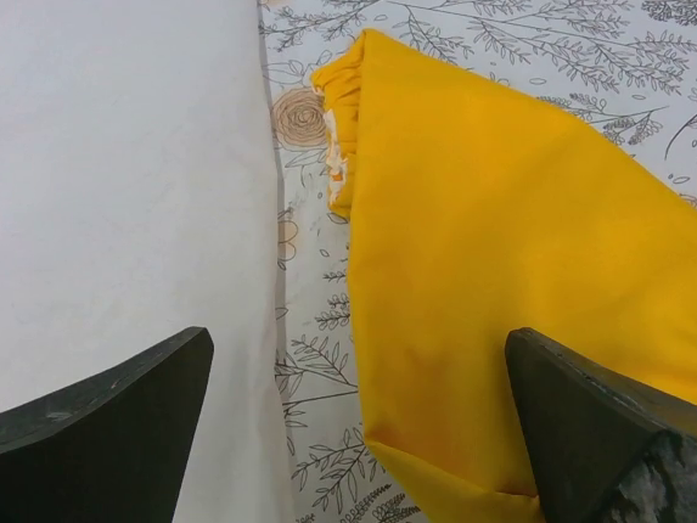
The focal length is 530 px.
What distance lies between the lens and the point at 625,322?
15.6cm

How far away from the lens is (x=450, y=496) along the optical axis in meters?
0.138

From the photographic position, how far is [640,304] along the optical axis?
15.8 centimetres

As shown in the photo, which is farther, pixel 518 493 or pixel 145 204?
pixel 145 204

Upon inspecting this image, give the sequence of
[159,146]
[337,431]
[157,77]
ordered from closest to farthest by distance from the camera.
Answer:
[337,431] < [159,146] < [157,77]

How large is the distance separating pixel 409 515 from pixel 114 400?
0.395 ft

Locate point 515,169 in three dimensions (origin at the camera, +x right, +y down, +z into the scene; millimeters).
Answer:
(59, -33, 187)

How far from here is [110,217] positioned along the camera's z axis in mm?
244

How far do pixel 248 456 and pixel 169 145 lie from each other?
15.5 cm

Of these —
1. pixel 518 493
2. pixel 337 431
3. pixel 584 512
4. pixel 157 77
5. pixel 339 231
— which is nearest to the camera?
pixel 584 512

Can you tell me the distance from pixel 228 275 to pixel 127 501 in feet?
0.435

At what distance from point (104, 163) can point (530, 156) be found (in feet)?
0.649

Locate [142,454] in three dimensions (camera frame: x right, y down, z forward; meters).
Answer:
(-0.042, 0.039, 0.106)

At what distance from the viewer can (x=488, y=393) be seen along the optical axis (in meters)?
0.153

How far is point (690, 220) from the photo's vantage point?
6.71 inches

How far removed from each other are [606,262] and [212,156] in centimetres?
18.0

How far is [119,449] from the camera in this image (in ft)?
0.317

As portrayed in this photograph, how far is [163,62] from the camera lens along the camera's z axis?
288 mm

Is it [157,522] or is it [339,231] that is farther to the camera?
[339,231]

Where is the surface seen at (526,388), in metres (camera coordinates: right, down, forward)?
(0.046, 0.033, 0.133)

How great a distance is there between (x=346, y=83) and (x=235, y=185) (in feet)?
0.224

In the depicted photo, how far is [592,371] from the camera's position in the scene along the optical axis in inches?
4.16

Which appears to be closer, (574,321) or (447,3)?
(574,321)
